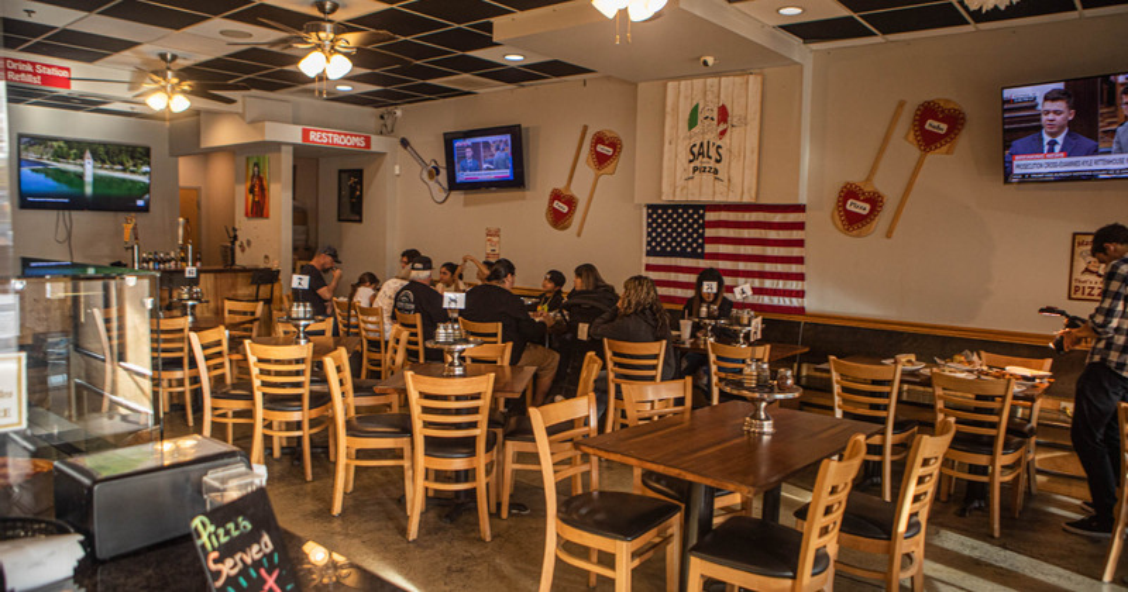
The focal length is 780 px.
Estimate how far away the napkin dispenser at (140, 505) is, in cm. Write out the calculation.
Endpoints: (54, 513), (250, 469)
Actual size ≈ 36.7 cm
Size in pixels = √((250 - 54)² + (513 - 469)²) = 201 px
Distance from the camera = focal length · actual size / size in pixels = 780 · 36.7 / 201 = 142.4 cm
